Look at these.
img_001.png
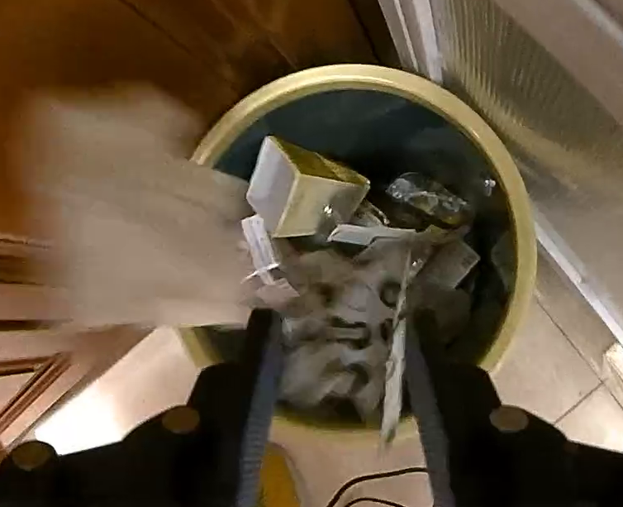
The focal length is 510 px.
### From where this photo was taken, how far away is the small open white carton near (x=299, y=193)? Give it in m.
0.353 meters.

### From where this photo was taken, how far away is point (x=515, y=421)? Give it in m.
0.073 meters.

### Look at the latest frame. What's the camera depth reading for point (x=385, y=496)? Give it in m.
0.513 meters.

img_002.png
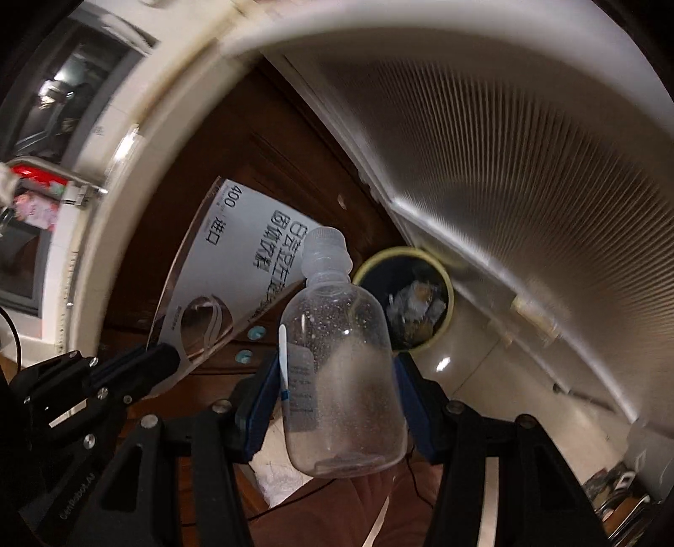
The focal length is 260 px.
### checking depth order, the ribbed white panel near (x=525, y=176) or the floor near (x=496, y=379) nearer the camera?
The ribbed white panel.

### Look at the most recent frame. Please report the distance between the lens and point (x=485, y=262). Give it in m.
0.290 meters.

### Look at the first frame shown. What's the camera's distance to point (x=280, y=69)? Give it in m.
0.325 meters.

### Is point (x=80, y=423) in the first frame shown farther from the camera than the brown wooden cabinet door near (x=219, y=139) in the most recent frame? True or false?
True.

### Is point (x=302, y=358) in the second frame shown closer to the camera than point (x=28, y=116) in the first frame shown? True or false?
True.

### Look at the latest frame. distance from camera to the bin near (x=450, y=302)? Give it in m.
0.482 meters.

